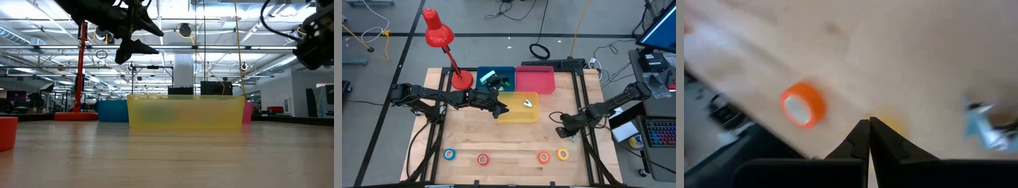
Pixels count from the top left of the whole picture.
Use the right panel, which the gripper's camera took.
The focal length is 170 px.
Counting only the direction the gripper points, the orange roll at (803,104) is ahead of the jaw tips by 10.3 centimetres.
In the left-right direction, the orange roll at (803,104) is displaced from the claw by 7.3 centimetres left.
